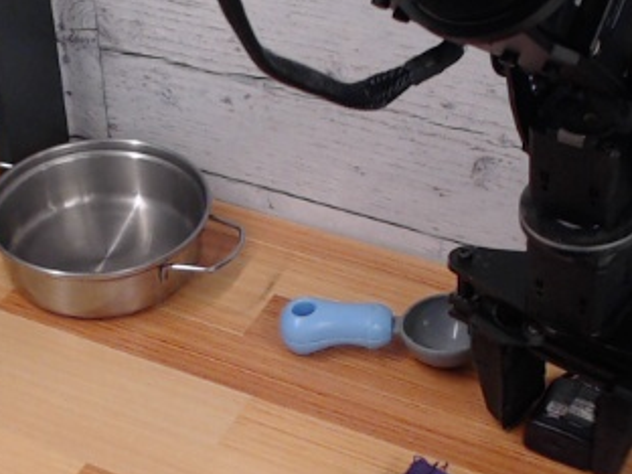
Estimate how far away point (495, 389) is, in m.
0.456
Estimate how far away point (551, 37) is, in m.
0.295
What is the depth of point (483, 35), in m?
0.273
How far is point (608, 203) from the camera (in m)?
0.362
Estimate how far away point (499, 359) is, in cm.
44.1
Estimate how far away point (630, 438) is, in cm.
41.9
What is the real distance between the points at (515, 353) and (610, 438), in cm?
4.4
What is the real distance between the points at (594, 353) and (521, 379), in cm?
3.9
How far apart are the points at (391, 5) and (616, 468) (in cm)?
20.2
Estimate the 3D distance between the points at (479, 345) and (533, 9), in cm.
18.6
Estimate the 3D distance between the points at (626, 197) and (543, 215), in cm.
2.5
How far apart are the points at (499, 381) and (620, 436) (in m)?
0.050
